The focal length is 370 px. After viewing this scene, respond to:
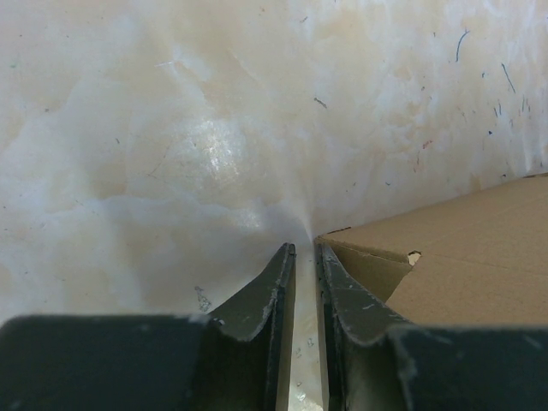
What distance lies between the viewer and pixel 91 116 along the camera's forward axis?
0.113 meters

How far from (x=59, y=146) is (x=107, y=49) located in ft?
0.105

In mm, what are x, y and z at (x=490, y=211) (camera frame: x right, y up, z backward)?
(103, -3, -168)

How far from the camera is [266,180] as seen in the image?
5.68 inches

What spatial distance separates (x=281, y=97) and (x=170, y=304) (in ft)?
0.283

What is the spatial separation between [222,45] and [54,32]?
0.162 feet

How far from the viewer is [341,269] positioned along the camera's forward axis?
0.114 meters

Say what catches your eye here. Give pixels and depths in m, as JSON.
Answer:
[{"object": "box", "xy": [527, 248], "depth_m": 0.122}]

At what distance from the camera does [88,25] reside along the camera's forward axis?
110 mm

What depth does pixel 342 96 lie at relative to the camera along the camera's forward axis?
6.23 inches

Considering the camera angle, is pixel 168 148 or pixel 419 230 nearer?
pixel 168 148

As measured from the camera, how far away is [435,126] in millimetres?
191

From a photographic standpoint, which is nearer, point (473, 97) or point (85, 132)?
point (85, 132)

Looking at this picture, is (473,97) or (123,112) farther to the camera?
(473,97)

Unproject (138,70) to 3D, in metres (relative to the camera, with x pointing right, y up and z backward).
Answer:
(-0.042, 0.042, -0.118)

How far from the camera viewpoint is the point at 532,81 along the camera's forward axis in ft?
0.780

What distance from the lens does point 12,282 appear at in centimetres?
10.9

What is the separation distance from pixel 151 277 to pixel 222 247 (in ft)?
0.086
